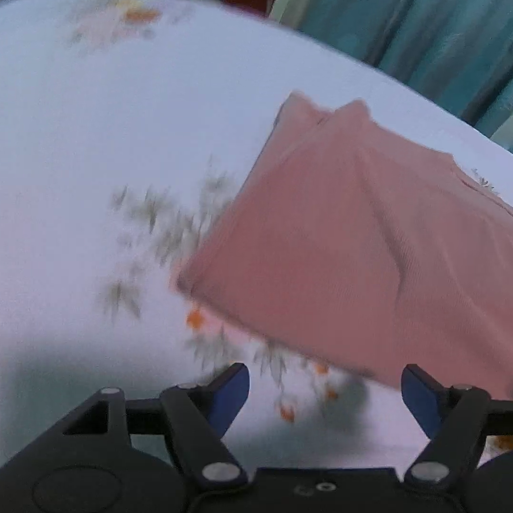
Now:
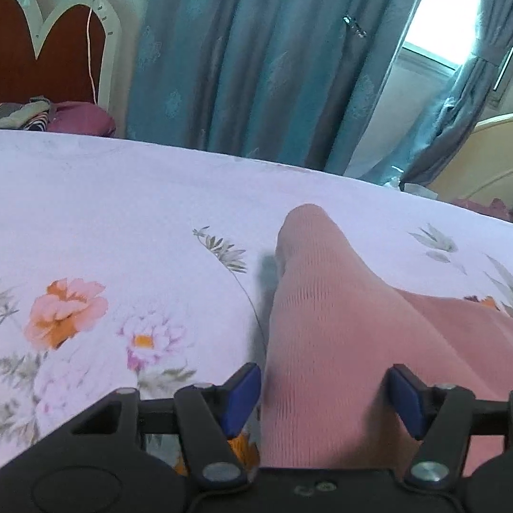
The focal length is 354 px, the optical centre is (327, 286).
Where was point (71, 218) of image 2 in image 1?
[399, 126]
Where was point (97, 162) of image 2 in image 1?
[387, 88]
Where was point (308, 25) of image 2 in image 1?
[485, 17]
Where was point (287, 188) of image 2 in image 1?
[509, 162]
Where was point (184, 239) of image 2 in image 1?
[474, 173]
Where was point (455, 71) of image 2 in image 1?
out of view
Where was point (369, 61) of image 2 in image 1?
out of view
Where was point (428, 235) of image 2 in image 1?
out of view
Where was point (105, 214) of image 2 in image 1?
[421, 134]
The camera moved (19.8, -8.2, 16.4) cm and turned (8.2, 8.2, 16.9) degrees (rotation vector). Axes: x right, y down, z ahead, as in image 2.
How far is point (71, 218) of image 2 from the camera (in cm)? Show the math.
Same point in image 1: (399, 126)
Lens distortion: too large to triangulate
Depth by eye: about 23.9 cm
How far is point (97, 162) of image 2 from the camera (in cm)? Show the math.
Same point in image 1: (387, 88)
Lens distortion: too large to triangulate
Depth by eye: about 31.0 cm
